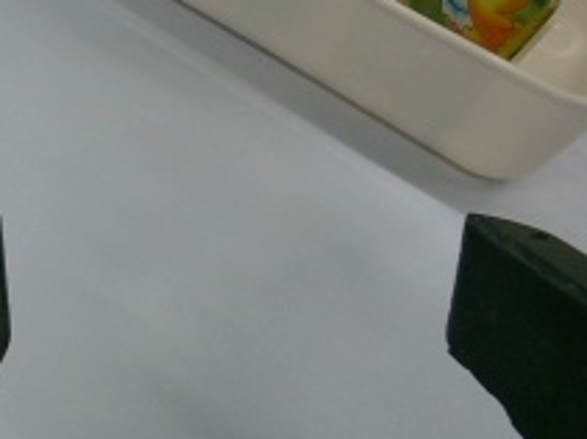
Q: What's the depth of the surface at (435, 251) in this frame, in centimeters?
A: 21.1 cm
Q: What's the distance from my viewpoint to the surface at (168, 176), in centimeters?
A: 19.3 cm
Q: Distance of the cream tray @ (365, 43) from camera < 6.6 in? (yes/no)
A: No
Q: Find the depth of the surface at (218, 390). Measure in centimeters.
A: 15.8 cm
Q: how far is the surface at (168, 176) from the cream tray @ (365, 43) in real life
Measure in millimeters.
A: 80 mm
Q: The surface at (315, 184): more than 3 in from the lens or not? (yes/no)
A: Yes
